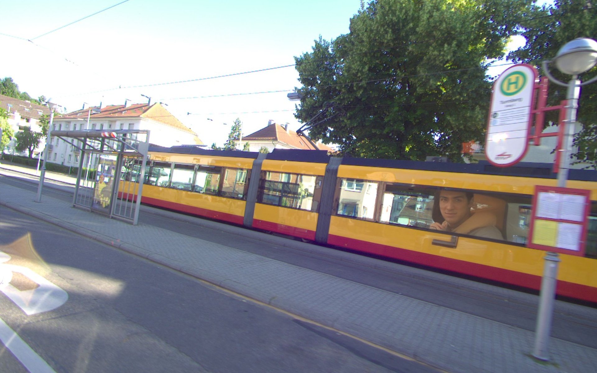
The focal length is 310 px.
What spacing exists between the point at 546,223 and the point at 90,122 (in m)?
67.6

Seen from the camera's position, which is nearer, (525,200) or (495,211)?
(495,211)

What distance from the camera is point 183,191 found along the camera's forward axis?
14.8 m

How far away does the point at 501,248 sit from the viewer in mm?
8072

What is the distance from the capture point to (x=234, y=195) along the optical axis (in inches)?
521

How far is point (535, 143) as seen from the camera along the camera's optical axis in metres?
3.88

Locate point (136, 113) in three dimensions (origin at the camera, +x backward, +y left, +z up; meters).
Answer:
(-50.35, 26.73, 12.82)

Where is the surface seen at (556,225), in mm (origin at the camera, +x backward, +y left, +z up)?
(-3647, -3047, -346)

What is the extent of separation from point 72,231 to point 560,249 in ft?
31.4

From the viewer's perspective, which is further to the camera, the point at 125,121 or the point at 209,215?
the point at 125,121

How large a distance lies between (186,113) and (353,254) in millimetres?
12559

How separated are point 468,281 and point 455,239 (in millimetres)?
1136

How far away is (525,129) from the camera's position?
4.07m

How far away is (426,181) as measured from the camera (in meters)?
9.23

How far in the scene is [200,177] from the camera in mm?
17240

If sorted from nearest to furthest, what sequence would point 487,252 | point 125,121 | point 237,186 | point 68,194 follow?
1. point 487,252
2. point 237,186
3. point 68,194
4. point 125,121

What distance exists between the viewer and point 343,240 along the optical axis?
34.0ft

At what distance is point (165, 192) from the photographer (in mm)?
15550

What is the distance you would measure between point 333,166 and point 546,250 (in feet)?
25.8

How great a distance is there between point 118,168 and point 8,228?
3308mm

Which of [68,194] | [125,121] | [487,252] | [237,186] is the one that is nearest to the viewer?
[487,252]

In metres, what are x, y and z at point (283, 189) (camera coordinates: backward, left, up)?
(-14.82, 0.79, 0.27)

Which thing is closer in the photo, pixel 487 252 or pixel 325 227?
pixel 487 252
